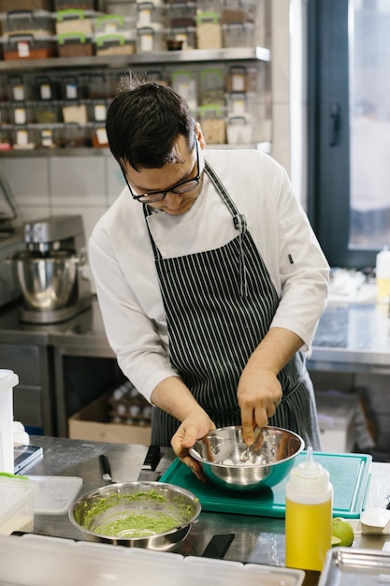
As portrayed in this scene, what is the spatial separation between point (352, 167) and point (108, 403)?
154 centimetres

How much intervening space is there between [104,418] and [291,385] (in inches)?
61.8

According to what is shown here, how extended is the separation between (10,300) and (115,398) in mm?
659

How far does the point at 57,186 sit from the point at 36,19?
749mm

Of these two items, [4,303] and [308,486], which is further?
[4,303]

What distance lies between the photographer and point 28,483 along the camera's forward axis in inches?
57.3

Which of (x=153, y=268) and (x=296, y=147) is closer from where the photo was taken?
(x=153, y=268)

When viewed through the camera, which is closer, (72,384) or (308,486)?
(308,486)

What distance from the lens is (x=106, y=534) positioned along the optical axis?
1400 millimetres

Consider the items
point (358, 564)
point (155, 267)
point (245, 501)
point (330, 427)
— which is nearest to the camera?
point (358, 564)

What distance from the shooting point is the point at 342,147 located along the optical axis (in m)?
3.62

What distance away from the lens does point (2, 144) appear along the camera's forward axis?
346 cm

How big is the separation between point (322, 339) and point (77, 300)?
1120 mm

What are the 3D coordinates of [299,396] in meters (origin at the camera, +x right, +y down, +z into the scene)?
(0.27, 0.27, 2.04)

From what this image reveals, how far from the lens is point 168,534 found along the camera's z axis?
4.34 feet

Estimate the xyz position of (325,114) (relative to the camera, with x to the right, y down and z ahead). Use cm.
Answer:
(59, -81, 362)

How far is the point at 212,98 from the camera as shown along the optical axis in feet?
10.5

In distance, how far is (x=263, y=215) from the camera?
1943 millimetres

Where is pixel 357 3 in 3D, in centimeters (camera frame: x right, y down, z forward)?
(72, -128, 350)

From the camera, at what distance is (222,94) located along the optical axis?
10.4 feet

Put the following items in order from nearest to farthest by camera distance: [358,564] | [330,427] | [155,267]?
[358,564] < [155,267] < [330,427]

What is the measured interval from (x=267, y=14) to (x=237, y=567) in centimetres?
256

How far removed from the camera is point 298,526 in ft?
4.02
